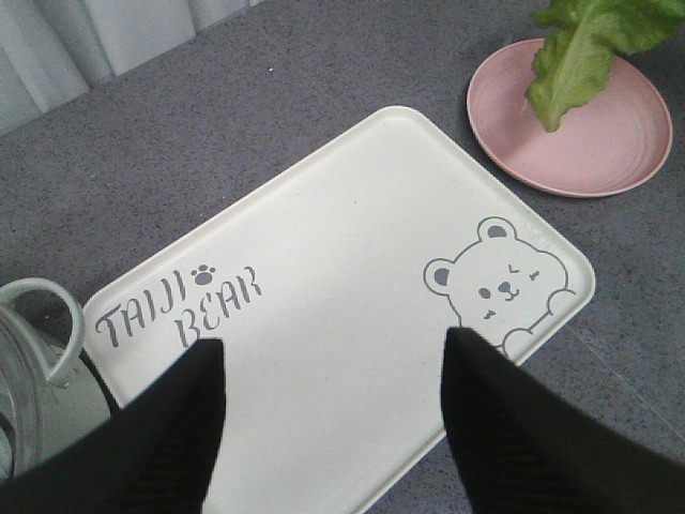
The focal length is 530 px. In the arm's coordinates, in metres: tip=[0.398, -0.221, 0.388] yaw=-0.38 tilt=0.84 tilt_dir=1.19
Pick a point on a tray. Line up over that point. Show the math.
Tray: pixel (334, 277)
Going straight down, the gripper lands at: (320, 459)
Error right in the picture ~ 0.010 m
Error up in the picture ~ 0.146 m
Picture right, in the arm's axes = (cos(yaw), sin(yaw)) = (cos(-0.38), sin(-0.38)) = (0.929, -0.371)
Picture up, in the arm's axes = (-sin(yaw), cos(yaw)) = (0.371, 0.929)
Move = error right * picture right + error up * picture up = 0.010 * (0.929, -0.371) + 0.146 * (0.371, 0.929) = (0.063, 0.132) m
New position = tip + move = (0.398, -0.221) + (0.063, 0.132) = (0.461, -0.089) m
Length of the move = sqrt(0.063**2 + 0.132**2) = 0.146 m
Lined up already (within 0.02 m)? 0.146 >= 0.02, so no
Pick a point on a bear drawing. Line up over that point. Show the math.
Bear drawing: pixel (503, 284)
Going straight down, the gripper lands at: (320, 459)
Error right in the picture ~ 0.159 m
Error up in the picture ~ 0.142 m
Picture right, in the arm's axes = (cos(yaw), sin(yaw)) = (cos(-0.38), sin(-0.38)) = (0.929, -0.371)
Picture up, in the arm's axes = (-sin(yaw), cos(yaw)) = (0.371, 0.929)
Move = error right * picture right + error up * picture up = 0.159 * (0.929, -0.371) + 0.142 * (0.371, 0.929) = (0.200, 0.073) m
New position = tip + move = (0.398, -0.221) + (0.200, 0.073) = (0.598, -0.148) m
Length of the move = sqrt(0.200**2 + 0.073**2) = 0.213 m
Lined up already (within 0.02 m)? 0.213 >= 0.02, so no
